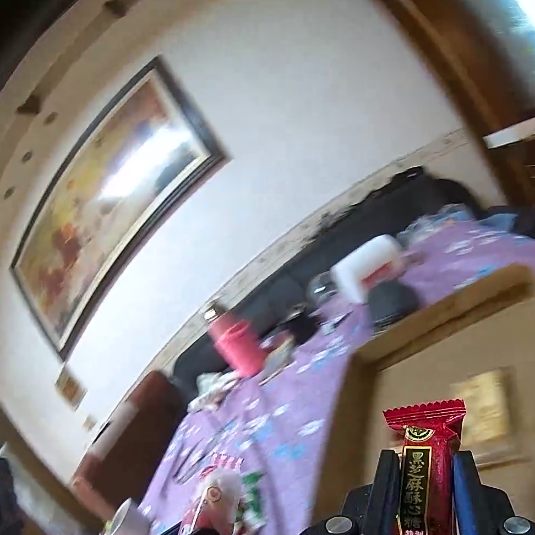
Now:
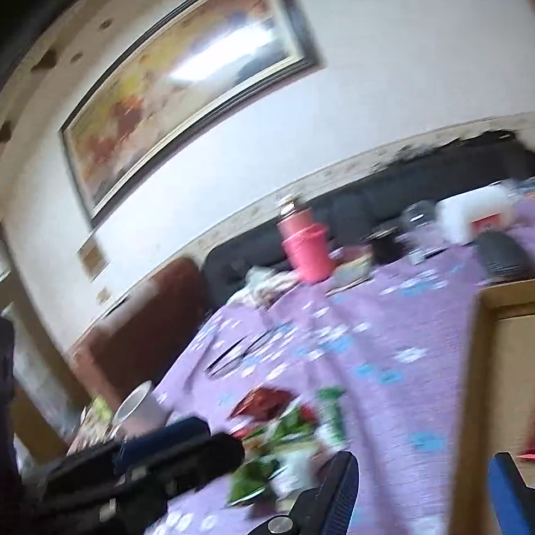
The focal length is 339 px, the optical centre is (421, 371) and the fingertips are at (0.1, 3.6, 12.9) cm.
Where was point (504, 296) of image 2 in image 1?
[377, 348]
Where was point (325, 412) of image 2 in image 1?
[247, 496]
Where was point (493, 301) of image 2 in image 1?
[369, 356]
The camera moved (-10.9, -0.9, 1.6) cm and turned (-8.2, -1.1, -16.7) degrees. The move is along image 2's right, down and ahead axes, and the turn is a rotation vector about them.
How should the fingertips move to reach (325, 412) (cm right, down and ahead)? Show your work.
In image 1: (247, 496)
Lens distortion: too large to triangulate
Depth by eye ≈ 30.0 cm
Right of the camera ≈ -8.8 cm
Down from the camera ≈ 3.7 cm
Offset = (right, down, depth) - fingertips = (-8.8, 3.7, 30.0) - (0.1, 3.6, 12.9) = (-8.9, 0.1, 17.1) cm
Between the fingers? no
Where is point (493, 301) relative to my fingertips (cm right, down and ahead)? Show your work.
In image 1: (369, 356)
Lens distortion: small
Corrected for the turn = (369, 356) rotated by (8.2, 1.1, 16.7) degrees = (388, 294)
Parallax in x = 388 - 493 = -105 px
Pixels from centre = 388 - 421 = -33 px
Depth = (focal length * move right - pixels from centre * move ahead) / parallax = (339 * (-10.9) - (-33) * 1.6) / (-105) = (-3695.1 - (-52.8)) / (-105) = -3642.3 / (-105) = 34.7 cm
Right of the camera ≈ 7.6 cm
Down from the camera ≈ -7.5 cm
Offset = (right, down, depth) - fingertips = (7.6, -7.5, 34.7) - (0.1, 3.6, 12.9) = (7.5, -11.1, 21.8) cm
Between the fingers? no
